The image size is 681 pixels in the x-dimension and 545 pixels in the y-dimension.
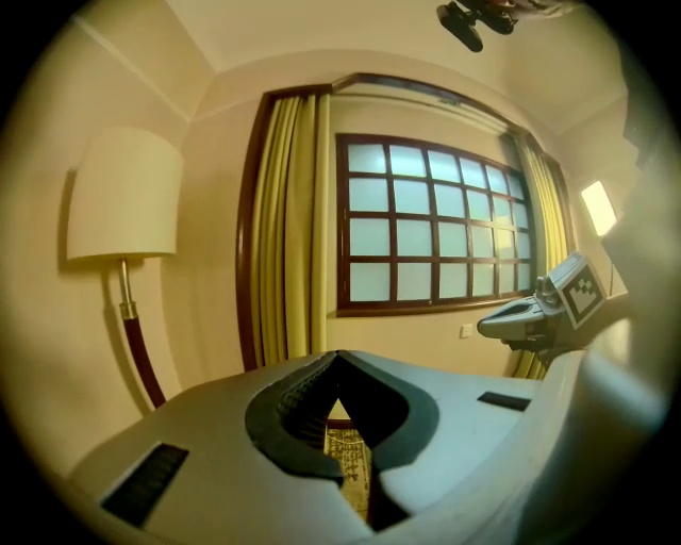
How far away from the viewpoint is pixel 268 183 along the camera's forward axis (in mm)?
631

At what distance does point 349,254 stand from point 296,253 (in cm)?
37.7

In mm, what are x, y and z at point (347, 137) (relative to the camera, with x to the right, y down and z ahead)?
(61, -882, 903)

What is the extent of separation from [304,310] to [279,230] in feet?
1.13

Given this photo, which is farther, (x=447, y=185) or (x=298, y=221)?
(x=447, y=185)

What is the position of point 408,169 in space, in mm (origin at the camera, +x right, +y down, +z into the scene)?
(458, -650, 906)

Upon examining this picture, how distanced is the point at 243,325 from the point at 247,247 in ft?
1.09

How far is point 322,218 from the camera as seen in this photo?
617mm

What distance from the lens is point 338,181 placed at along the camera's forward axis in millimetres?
901

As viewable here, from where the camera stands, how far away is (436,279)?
899 mm

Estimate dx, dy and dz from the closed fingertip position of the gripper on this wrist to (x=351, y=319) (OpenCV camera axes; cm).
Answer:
(6.8, 23.9, 77.5)

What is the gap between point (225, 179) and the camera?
598mm

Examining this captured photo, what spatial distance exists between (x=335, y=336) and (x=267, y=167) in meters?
0.95

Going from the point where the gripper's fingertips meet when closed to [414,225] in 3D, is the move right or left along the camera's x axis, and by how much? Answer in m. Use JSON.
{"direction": "right", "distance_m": 0.454}

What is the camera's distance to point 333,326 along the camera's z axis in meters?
0.88

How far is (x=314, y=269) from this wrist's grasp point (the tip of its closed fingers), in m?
0.52

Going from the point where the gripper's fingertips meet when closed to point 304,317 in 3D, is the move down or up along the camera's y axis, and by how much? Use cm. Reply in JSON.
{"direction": "down", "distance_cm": 14.2}

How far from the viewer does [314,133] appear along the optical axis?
2.078 feet

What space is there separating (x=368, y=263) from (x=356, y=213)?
0.30 metres

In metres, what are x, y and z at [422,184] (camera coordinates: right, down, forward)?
(0.551, -0.548, 0.904)

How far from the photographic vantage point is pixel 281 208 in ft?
2.09

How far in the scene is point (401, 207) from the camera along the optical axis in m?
0.90

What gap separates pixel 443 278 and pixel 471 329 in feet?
1.50

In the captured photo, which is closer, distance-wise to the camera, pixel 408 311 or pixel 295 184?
pixel 295 184

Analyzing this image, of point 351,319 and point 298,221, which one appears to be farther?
point 351,319
